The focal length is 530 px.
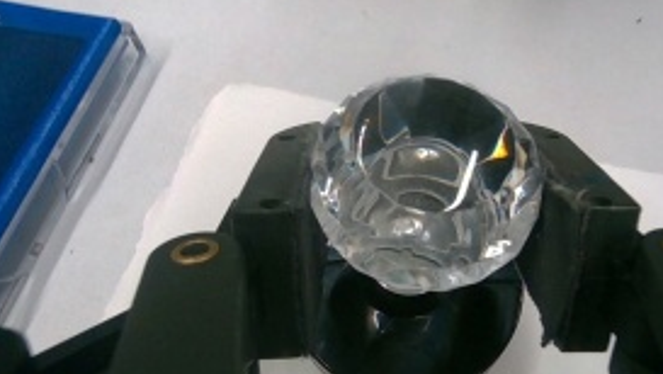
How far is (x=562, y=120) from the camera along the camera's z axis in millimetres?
157

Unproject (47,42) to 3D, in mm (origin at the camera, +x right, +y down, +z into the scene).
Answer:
(-87, -44, 172)

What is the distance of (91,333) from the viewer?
7.7 cm

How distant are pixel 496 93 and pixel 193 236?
115 mm

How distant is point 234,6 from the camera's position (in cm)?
19.1

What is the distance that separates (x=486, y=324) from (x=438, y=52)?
0.316 ft

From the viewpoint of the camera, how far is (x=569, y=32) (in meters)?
0.172

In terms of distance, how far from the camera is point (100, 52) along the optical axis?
16.7 cm

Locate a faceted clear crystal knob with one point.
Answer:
[423, 185]

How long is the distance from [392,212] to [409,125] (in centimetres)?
2.1

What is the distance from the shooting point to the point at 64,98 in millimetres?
158

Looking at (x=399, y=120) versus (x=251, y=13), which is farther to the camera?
(x=251, y=13)

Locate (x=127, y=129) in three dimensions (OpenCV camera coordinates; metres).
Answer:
(-0.063, -0.018, 0.170)

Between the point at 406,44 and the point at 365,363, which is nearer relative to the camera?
the point at 365,363

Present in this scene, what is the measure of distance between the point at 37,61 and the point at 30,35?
0.49 inches

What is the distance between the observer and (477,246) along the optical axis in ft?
0.289

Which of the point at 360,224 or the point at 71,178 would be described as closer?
the point at 360,224

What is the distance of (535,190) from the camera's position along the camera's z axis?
0.090m
